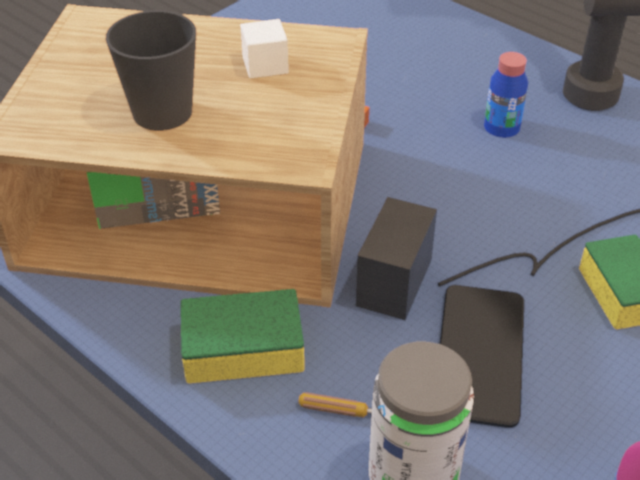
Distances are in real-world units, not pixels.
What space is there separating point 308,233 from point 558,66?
0.457 m

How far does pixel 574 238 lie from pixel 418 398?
38.5 cm

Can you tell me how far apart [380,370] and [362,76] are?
0.409 m

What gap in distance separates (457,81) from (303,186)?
45.4 cm

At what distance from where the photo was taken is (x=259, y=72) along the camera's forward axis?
0.946 metres

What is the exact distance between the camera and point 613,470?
802mm

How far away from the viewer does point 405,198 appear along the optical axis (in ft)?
3.452

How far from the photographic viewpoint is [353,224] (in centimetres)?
102.2

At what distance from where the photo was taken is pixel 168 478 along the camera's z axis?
6.168 feet

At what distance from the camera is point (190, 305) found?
884 millimetres

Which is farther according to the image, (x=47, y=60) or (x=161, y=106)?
(x=47, y=60)

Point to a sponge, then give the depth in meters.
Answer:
(615, 277), 0.911 meters

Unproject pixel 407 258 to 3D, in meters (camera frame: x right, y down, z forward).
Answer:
(0.081, 0.017, 0.883)

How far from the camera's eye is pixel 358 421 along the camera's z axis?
33.03 inches

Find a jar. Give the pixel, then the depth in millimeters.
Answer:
(420, 414), 682 millimeters

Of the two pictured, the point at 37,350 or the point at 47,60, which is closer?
the point at 47,60

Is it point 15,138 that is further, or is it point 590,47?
point 590,47

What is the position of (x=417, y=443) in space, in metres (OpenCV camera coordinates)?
(0.072, 0.150, 0.702)

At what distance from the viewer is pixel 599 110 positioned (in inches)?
45.88
